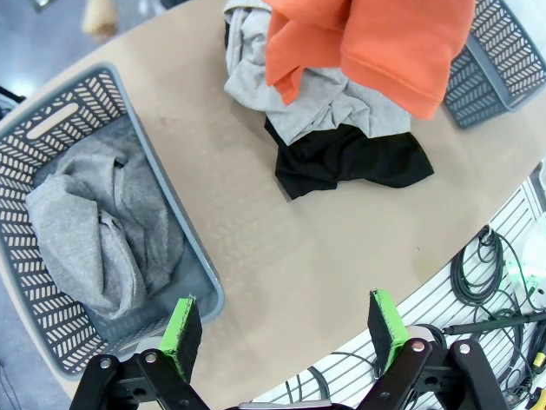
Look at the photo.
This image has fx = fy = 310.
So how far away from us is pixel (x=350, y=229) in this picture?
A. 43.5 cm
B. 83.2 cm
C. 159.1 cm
A

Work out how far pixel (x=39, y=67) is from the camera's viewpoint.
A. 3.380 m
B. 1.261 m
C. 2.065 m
B

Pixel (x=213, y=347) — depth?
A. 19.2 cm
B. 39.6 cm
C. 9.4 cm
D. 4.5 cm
B

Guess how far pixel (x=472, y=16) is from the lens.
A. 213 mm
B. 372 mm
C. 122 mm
C

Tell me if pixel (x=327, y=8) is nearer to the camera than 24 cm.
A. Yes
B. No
A

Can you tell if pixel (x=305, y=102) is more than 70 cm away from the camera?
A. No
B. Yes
A

